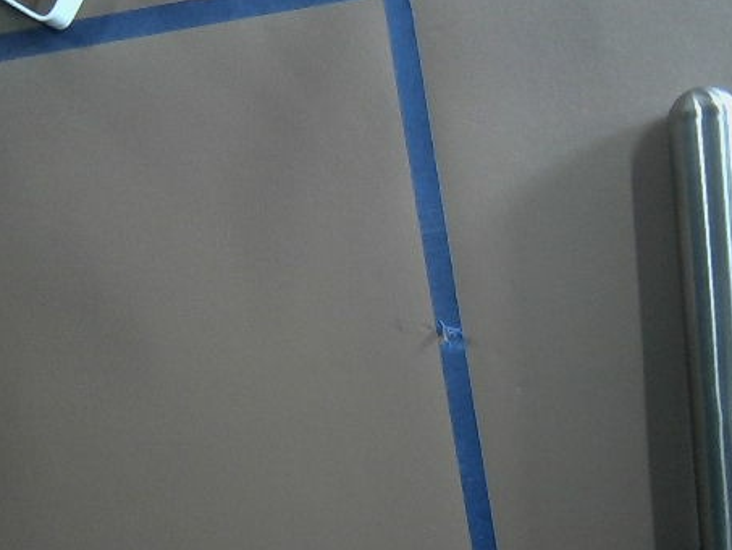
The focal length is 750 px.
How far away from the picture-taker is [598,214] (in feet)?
0.932

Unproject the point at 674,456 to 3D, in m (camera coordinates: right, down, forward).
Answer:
(0.122, 0.072, 0.290)

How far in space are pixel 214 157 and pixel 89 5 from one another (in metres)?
0.070

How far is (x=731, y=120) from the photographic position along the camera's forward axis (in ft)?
0.868

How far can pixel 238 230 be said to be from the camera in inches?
11.33

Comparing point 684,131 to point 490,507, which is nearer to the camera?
point 684,131

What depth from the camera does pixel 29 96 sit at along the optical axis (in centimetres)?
28.6

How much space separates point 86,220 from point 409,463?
15.5 cm

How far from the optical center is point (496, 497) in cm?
29.3

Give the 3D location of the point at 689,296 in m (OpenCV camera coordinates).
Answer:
(0.119, 0.008, 0.275)

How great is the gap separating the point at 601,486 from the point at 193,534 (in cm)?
16.4

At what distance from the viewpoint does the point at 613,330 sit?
0.287m

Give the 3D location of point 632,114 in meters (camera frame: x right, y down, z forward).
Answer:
(0.099, -0.060, 0.281)

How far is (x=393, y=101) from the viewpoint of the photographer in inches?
11.14

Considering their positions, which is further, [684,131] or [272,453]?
[272,453]

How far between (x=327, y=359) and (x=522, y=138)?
0.112m

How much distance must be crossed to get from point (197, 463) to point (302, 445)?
0.042m

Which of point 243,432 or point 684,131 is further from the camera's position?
point 243,432

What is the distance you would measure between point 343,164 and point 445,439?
113mm

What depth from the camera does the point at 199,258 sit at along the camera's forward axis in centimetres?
28.9

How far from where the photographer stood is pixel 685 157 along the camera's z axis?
10.59 inches
